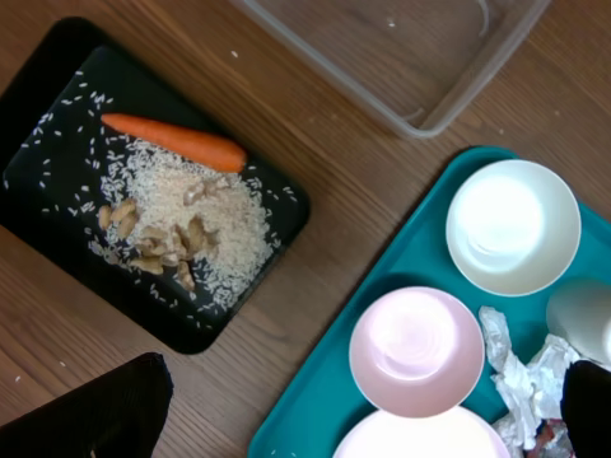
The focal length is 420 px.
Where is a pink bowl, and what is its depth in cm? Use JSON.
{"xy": [415, 344], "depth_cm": 40.8}
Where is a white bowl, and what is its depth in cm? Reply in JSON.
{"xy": [514, 216], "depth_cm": 39.6}
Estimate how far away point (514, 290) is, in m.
0.37
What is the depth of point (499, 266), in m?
0.40
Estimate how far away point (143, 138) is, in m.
0.38
